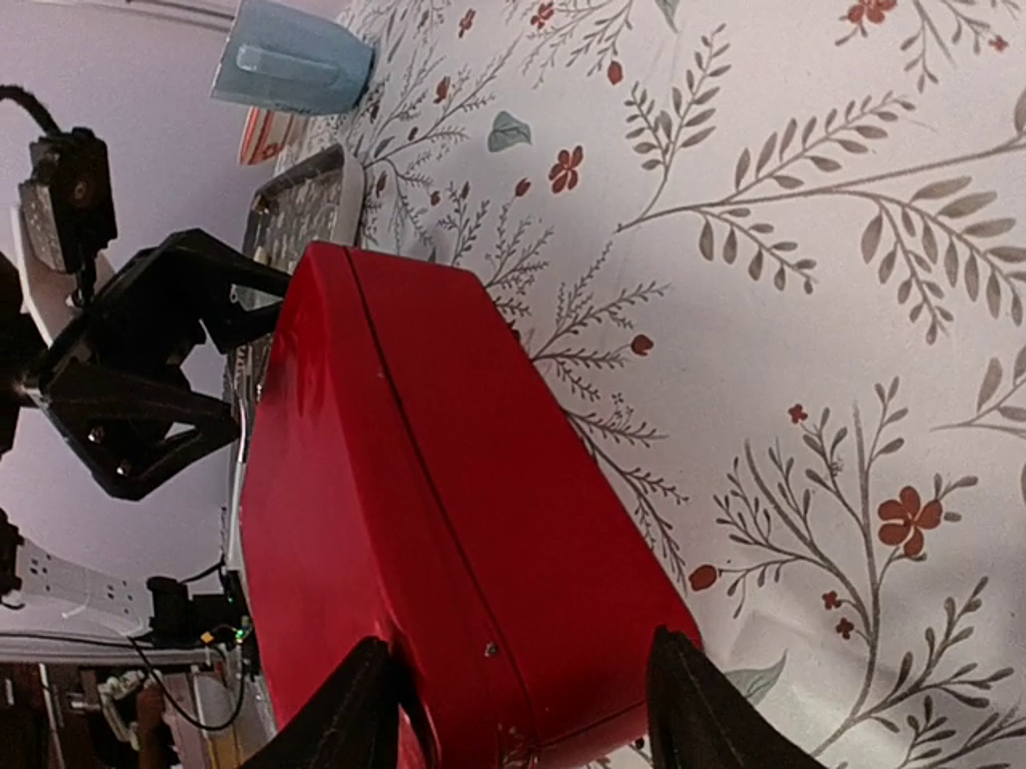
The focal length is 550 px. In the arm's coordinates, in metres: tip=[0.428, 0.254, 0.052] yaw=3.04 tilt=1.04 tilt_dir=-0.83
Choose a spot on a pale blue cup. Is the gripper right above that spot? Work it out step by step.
Pale blue cup: at (297, 64)
Where the gripper would land: (523, 661)
Error right in the image ≈ -0.216 m
Error up in the image ≈ 0.301 m
Image right, in the arm's axes = (cos(yaw), sin(yaw)) = (cos(3.04), sin(3.04)) = (-0.995, 0.101)
Image up, in the arm's axes = (-sin(yaw), cos(yaw)) = (-0.101, -0.995)
Move = error right × image right + error up × image up = -0.216 × (-0.995, 0.101) + 0.301 × (-0.101, -0.995) = (0.185, -0.321) m
Target = tip + move = (0.428, 0.254) + (0.185, -0.321) = (0.613, -0.067) m
Distance to move = √(0.185² + (-0.321)²) = 0.370 m
Lined up (within 0.02 m)? 0.370 ≥ 0.02, so no
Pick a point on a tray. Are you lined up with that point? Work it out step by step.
Tray: at (305, 202)
Where the gripper would land: (523, 661)
Error right in the image ≈ -0.351 m
Error up in the image ≈ 0.270 m
Image right, in the arm's axes = (cos(yaw), sin(yaw)) = (cos(3.04), sin(3.04)) = (-0.995, 0.101)
Image up, in the arm's axes = (-sin(yaw), cos(yaw)) = (-0.101, -0.995)
Move = error right × image right + error up × image up = -0.351 × (-0.995, 0.101) + 0.270 × (-0.101, -0.995) = (0.322, -0.304) m
Target = tip + move = (0.428, 0.254) + (0.322, -0.304) = (0.750, -0.050) m
Distance to move = √(0.322² + (-0.304)²) = 0.443 m
Lined up (within 0.02 m)? 0.443 ≥ 0.02, so no
